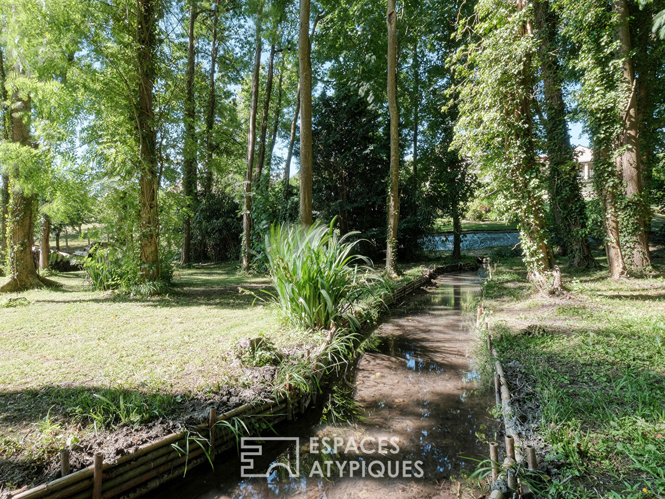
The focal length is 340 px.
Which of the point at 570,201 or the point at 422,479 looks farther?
the point at 570,201

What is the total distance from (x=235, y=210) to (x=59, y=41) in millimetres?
8089

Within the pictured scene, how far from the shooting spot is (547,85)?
7668 millimetres

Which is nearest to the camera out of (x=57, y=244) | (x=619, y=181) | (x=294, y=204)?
(x=619, y=181)

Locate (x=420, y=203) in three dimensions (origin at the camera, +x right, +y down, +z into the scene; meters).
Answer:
(3.14, -1.61, 11.95)

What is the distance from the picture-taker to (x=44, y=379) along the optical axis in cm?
281

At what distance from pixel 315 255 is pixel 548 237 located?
4.36 m

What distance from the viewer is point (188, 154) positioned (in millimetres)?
7578

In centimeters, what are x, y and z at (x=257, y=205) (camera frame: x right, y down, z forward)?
(-215, -126, 963)

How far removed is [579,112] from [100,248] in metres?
9.83

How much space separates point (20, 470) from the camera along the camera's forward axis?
174cm

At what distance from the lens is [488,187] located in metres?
6.03

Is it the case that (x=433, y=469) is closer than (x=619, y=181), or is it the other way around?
(x=433, y=469)

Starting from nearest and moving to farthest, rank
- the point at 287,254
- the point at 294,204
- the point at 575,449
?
the point at 575,449 < the point at 287,254 < the point at 294,204

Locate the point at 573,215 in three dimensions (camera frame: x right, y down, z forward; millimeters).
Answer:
(5570, -784, 7777)

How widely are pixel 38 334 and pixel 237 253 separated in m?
9.27

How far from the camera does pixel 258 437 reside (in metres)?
2.51

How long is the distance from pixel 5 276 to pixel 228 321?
7400 mm

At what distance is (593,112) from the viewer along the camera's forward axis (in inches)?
251

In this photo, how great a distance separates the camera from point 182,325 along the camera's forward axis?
4504mm

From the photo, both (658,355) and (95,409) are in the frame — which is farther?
(658,355)

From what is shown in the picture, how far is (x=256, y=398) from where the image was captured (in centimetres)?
261

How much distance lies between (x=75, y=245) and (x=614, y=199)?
25937 mm
